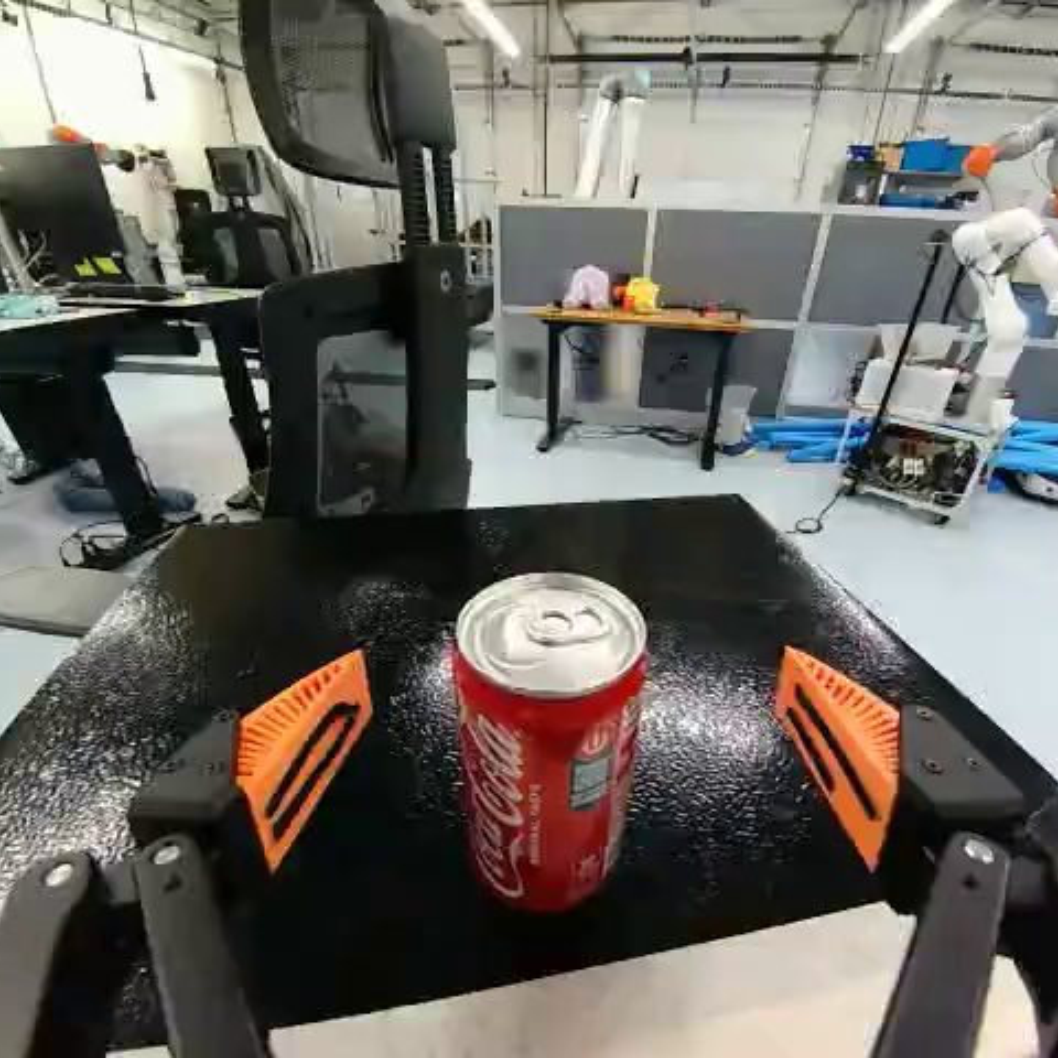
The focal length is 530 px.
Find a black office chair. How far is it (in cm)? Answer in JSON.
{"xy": [369, 386], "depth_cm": 56.7}
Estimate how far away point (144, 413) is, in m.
3.225
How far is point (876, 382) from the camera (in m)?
2.306
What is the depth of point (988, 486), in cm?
276.7
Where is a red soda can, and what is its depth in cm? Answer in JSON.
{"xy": [549, 772], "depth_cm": 14.5}
